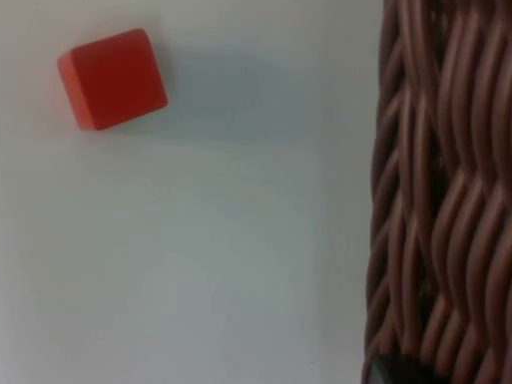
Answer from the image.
Input: Tell me if the red block located at (114, 79) would slide into a 9 cm opening without touching the sides. Return a boolean.
Output: true
